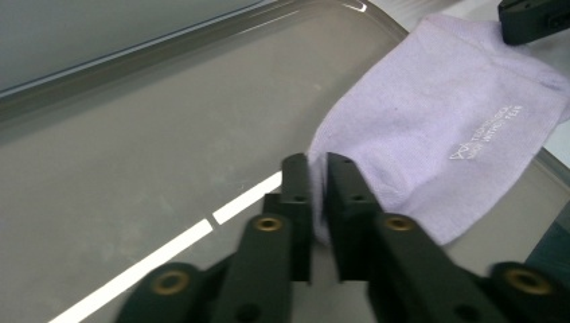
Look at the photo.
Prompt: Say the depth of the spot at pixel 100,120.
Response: About 120mm.

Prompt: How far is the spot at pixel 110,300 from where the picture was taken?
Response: About 92mm.

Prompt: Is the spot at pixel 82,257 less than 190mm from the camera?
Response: Yes.

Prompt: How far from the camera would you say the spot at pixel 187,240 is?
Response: About 103mm.

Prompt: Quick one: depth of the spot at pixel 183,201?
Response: About 109mm.

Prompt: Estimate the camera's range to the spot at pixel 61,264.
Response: About 94mm.

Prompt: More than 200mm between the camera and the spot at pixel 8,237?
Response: No.

